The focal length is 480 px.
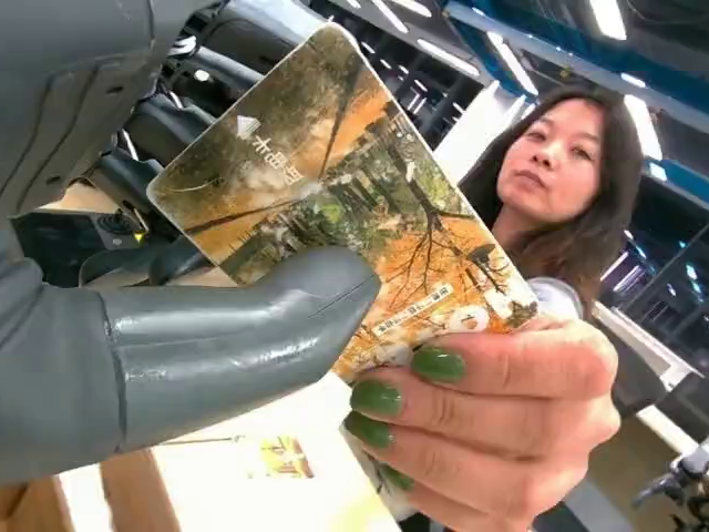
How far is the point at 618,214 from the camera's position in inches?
26.10

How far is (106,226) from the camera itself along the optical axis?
50.0 cm

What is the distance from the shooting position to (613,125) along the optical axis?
2.131ft

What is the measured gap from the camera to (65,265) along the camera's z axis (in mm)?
427

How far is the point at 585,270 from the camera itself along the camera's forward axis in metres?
0.662

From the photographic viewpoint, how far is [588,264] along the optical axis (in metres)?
0.662

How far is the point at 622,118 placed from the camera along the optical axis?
65.0cm

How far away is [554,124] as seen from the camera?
2.182 feet
